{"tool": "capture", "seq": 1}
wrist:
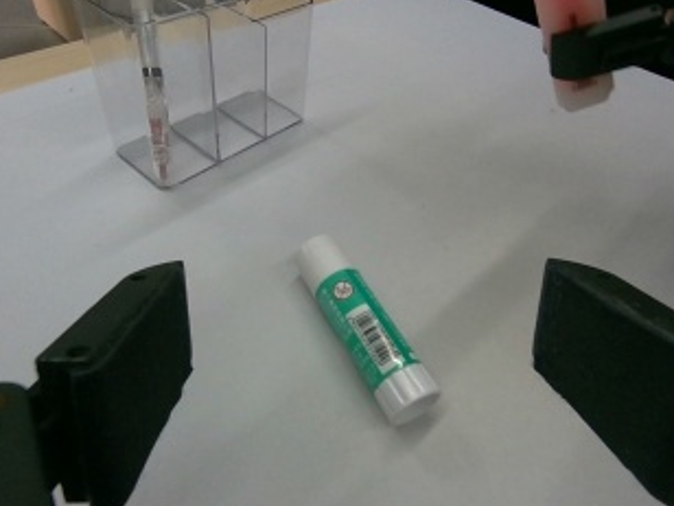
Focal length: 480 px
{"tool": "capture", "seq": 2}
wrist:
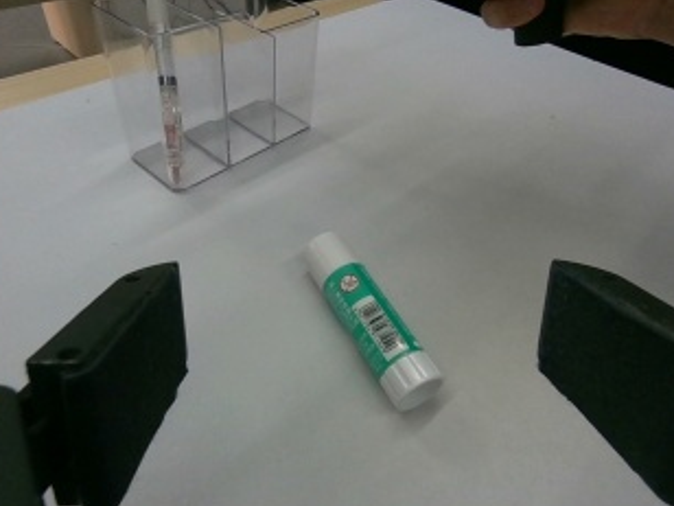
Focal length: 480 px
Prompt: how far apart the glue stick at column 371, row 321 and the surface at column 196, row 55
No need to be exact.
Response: 0.17 m

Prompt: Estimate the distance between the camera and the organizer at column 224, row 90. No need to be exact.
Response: 0.27 m

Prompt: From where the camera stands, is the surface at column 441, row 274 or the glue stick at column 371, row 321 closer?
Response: the glue stick at column 371, row 321

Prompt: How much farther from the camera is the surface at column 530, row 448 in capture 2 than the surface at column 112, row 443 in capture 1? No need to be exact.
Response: 0.14 m

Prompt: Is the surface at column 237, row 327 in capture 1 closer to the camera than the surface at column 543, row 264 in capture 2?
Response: yep

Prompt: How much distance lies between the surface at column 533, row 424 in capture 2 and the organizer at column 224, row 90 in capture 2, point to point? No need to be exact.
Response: 0.24 m

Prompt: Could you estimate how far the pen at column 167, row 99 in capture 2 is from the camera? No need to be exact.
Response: 0.26 m

